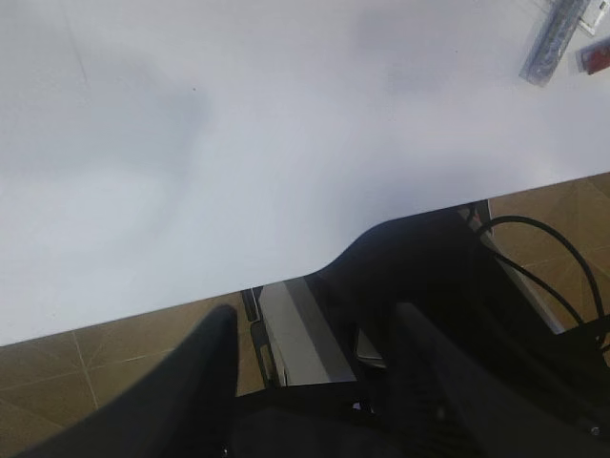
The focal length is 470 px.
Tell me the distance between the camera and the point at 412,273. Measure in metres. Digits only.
0.526
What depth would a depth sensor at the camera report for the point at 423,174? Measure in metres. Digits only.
0.309
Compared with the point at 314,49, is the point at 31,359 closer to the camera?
No.
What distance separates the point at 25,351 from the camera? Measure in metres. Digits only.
1.093
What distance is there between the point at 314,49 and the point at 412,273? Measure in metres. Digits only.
0.317
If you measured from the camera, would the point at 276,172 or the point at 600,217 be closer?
point at 276,172
